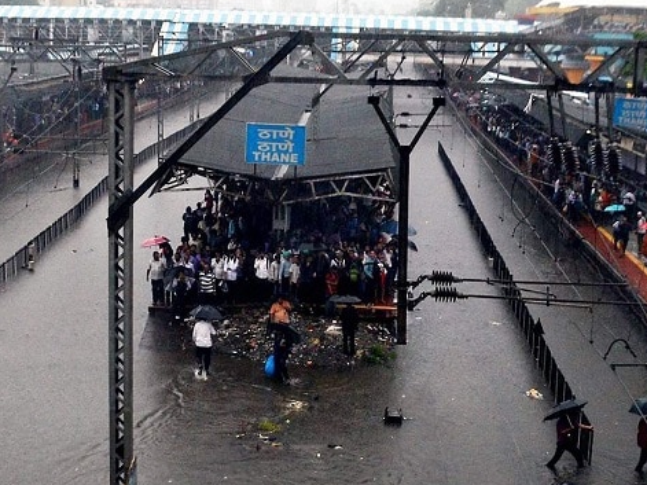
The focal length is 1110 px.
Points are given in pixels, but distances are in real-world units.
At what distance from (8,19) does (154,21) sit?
6493mm

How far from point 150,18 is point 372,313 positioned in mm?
41486

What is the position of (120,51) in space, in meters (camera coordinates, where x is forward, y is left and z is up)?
(34.25, 6.33, 5.94)

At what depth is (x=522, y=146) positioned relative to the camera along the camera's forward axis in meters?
41.0

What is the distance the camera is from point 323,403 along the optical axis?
53.4 ft

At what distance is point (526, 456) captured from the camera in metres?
14.6

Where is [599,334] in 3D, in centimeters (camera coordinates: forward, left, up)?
(2099, -515, -172)

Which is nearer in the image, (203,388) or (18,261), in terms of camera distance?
(203,388)

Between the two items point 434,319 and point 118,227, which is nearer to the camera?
point 118,227

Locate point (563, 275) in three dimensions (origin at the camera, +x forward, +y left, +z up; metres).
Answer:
(25.58, -5.47, -0.75)

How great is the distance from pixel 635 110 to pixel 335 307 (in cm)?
1275

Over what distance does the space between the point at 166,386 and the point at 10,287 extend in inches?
300

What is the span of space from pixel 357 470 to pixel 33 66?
39341 mm

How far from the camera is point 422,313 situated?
21739 mm

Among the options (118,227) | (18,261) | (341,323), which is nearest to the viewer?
(118,227)

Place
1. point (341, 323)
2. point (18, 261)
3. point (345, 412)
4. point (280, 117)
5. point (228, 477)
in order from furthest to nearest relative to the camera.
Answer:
point (280, 117) → point (18, 261) → point (341, 323) → point (345, 412) → point (228, 477)

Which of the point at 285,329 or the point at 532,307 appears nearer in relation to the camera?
the point at 285,329

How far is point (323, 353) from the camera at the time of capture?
18.6 m

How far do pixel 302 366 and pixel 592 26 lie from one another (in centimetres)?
5434

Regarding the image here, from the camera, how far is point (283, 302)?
17868 mm

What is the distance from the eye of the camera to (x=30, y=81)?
4689cm

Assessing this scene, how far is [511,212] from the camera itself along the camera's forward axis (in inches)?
1356

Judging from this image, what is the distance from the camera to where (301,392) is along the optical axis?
657 inches
